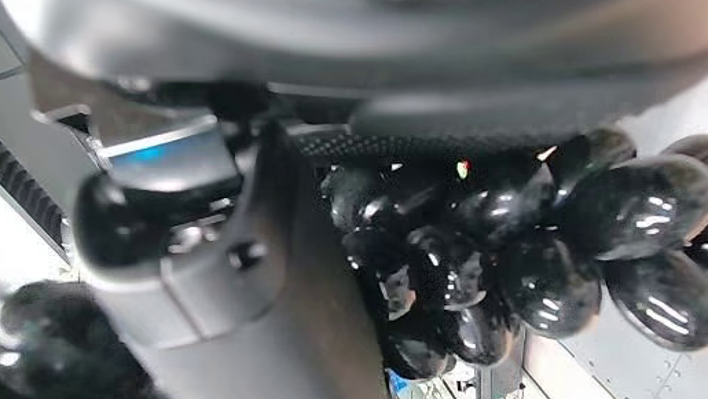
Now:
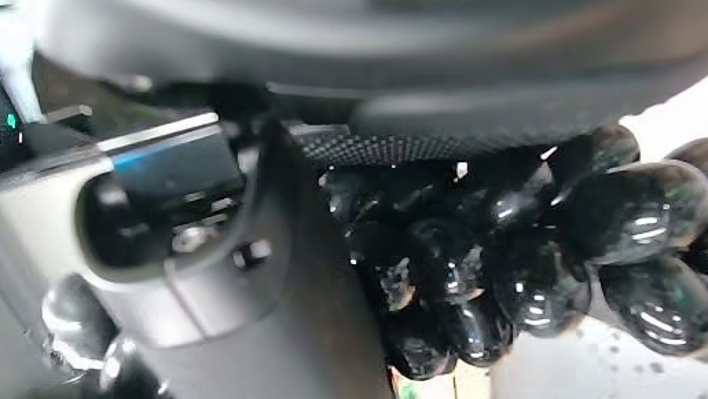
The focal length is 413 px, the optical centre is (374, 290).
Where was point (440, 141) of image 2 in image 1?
on the gripper
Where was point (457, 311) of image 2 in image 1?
moved
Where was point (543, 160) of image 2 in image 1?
moved
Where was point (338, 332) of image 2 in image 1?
on the gripper
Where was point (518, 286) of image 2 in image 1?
moved
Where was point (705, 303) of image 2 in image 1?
moved
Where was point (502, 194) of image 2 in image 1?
moved
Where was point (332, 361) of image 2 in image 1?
on the gripper
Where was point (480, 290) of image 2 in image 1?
moved
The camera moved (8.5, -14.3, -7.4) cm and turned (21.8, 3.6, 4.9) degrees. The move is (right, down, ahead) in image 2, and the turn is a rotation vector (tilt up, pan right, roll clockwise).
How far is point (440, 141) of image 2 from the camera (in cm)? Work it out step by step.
Match in image 1: it moves with the camera, so can't triangulate
Depth ≈ 7.7 cm
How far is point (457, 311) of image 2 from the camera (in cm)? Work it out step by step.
Match in image 1: it moved, so can't triangulate
Depth ≈ 9.6 cm
